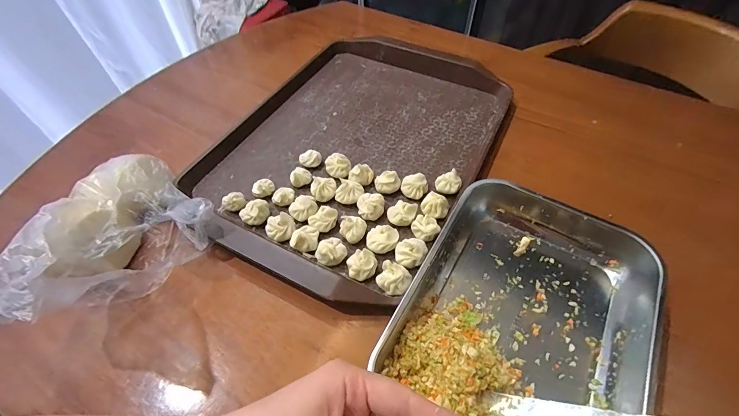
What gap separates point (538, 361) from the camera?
29.9 centimetres

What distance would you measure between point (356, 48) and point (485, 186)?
0.35 meters

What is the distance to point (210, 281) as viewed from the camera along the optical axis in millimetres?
346

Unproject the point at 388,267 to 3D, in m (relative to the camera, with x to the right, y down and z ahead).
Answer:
(0.018, 0.057, 0.332)

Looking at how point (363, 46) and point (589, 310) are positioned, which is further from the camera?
point (363, 46)

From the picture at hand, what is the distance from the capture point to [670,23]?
818mm

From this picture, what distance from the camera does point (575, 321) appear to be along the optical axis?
12.56 inches

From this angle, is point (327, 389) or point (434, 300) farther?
point (434, 300)

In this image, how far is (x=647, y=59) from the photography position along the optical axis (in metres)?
0.85

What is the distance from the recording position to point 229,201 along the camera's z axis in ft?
1.25

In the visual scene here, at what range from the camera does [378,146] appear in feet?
1.48

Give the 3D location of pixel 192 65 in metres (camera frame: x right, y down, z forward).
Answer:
(-0.279, -0.224, 0.554)

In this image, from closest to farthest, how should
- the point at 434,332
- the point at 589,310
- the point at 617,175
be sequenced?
the point at 434,332 → the point at 589,310 → the point at 617,175

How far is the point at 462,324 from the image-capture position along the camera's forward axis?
0.31m

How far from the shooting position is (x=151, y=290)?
0.34m

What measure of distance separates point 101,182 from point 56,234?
9.1 cm

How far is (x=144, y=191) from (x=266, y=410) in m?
0.25

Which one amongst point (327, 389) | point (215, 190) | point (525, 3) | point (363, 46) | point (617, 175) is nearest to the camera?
point (327, 389)

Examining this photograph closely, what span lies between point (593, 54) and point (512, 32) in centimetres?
36.6

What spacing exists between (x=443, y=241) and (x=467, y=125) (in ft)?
0.72

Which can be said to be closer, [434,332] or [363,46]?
[434,332]

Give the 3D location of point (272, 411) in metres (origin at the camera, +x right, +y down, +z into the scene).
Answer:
(-0.055, 0.115, 0.199)

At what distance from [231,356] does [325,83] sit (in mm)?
398
